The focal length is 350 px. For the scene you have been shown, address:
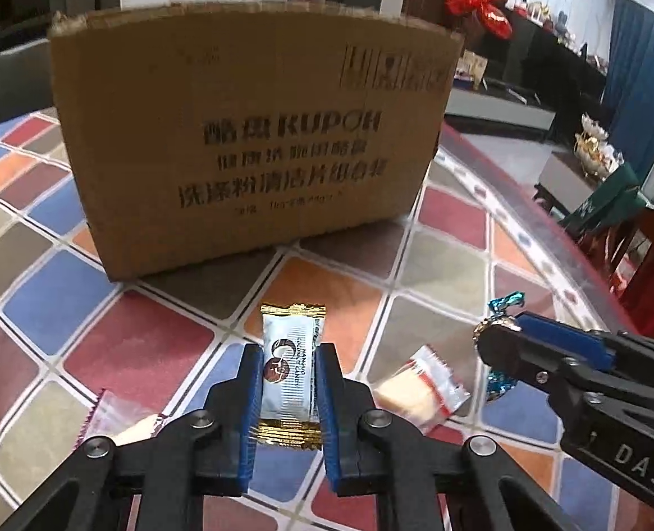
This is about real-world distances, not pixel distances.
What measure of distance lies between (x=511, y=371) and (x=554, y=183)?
195.9 cm

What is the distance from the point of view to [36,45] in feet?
1.091

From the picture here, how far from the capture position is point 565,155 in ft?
5.191

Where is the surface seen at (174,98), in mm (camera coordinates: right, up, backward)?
(-63, 72, -125)

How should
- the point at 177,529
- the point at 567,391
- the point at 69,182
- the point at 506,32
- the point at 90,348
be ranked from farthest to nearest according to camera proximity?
1. the point at 506,32
2. the point at 69,182
3. the point at 90,348
4. the point at 567,391
5. the point at 177,529

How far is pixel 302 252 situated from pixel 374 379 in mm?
98

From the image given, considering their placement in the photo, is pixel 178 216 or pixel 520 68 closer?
pixel 178 216

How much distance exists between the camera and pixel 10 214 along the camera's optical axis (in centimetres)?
20.6

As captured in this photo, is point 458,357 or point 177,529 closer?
point 177,529

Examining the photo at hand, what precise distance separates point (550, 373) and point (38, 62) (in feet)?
2.351

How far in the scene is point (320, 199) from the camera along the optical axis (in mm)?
213

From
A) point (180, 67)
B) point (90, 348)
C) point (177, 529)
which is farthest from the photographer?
point (90, 348)

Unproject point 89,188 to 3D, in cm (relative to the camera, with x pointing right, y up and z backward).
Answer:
(-10.9, 3.7, -13.0)

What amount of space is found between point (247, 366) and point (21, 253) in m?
0.221

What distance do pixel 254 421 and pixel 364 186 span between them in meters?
0.172

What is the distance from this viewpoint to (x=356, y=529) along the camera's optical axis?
0.124 meters

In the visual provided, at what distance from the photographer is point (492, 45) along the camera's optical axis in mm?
2111

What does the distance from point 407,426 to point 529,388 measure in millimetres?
168

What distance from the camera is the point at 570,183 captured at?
1.491 metres

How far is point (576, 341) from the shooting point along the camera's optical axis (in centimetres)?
12.6

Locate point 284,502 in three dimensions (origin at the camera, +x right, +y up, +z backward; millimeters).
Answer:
(-16, -106, -128)

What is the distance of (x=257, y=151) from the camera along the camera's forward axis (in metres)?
0.166

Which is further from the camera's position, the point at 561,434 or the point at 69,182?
the point at 69,182
